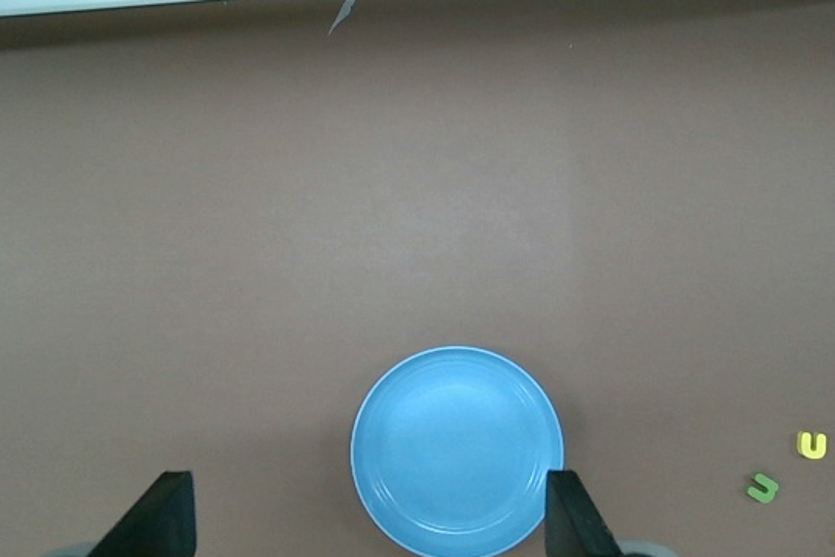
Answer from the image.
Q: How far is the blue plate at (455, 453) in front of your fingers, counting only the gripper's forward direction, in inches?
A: 15.6
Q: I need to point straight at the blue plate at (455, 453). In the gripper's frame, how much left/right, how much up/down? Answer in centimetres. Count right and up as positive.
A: (+5.4, -16.0)
